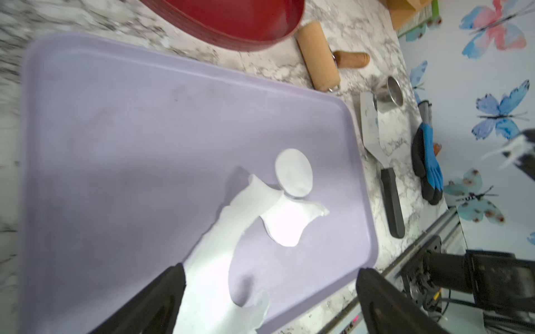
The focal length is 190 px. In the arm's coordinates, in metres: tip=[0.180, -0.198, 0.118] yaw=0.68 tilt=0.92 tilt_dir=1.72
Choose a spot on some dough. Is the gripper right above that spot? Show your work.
Dough: at (208, 274)
Spot straight below the gripper: (210, 254)
Gap right in the image ≈ 0.000 m
Gap up in the image ≈ -0.017 m
Image right, in the arm's axes = (cos(yaw), sin(yaw)) = (cos(0.68), sin(0.68)) = (0.778, 0.629)
Image up, in the arm's axes = (-sin(yaw), cos(yaw)) = (-0.629, 0.778)
Move = gap right × image right + gap up × image up = 0.000 × (0.778, 0.629) + (-0.017) × (-0.629, 0.778) = (0.011, -0.013) m
New position = tip + move = (0.180, -0.198) + (0.011, -0.013) = (0.191, -0.211) m
Distance to move = √(0.011² + (-0.013)²) = 0.017 m
Lined up (within 0.02 m)? 0.017 < 0.02, so yes
